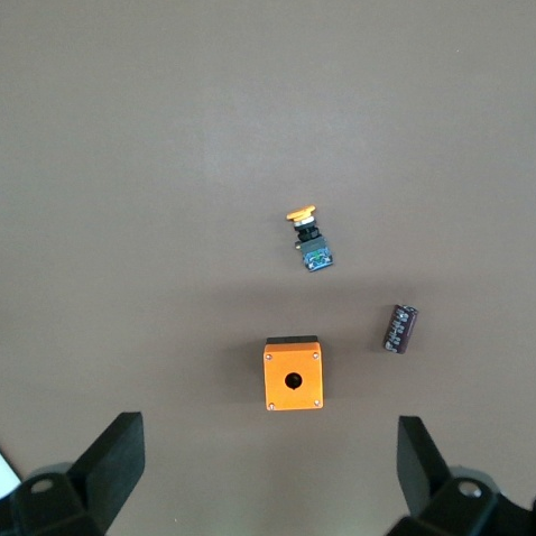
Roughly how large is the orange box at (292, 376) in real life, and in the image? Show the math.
Real span ≈ 9.2 cm
Edge pixels: (291, 336), (294, 408)
Span in pixels = √((294 - 291)² + (408 - 336)²) = 72 px
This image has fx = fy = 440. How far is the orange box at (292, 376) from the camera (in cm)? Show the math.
Distance from the camera = focal length · real span / span in pixels = 440 · 9.2 / 72 = 56.2 cm
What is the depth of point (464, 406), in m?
0.621
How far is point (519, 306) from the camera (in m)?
0.600
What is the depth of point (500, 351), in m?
0.609
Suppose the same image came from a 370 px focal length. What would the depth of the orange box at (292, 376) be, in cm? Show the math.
Distance from the camera = focal length · real span / span in pixels = 370 · 9.2 / 72 = 47.3 cm
